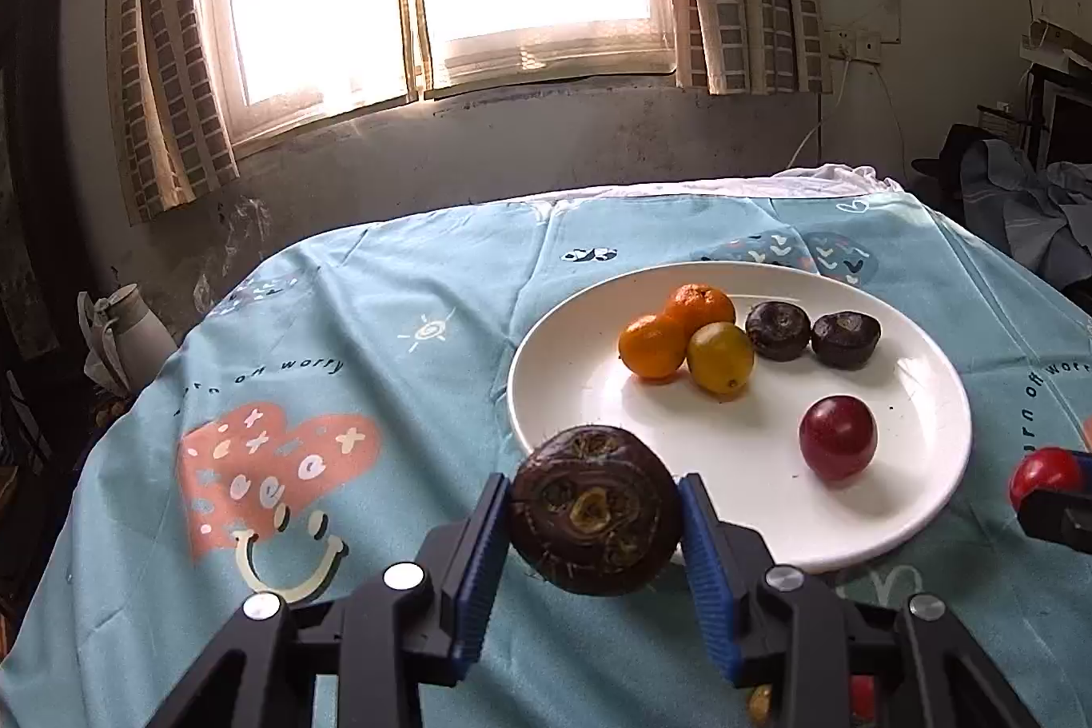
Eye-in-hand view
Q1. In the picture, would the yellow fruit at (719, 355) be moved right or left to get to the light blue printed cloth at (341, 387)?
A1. left

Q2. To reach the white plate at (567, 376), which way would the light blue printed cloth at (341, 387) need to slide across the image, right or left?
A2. right

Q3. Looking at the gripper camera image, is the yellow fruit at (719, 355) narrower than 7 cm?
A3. yep

